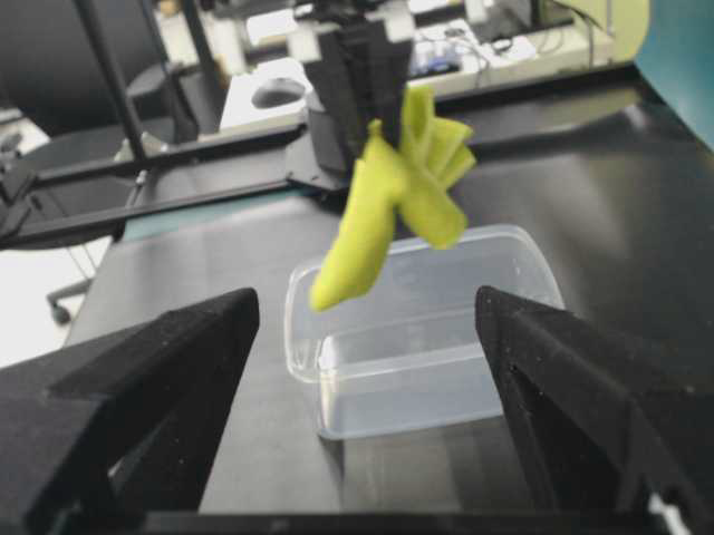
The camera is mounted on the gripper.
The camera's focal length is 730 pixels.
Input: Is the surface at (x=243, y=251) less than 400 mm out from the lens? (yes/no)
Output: no
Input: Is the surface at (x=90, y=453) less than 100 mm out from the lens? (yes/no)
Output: yes
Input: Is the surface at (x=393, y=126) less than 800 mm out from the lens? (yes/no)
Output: yes
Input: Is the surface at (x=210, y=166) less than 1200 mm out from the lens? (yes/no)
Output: yes
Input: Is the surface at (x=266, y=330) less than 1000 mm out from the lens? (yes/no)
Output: yes
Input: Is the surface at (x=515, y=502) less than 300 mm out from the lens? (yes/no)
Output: no
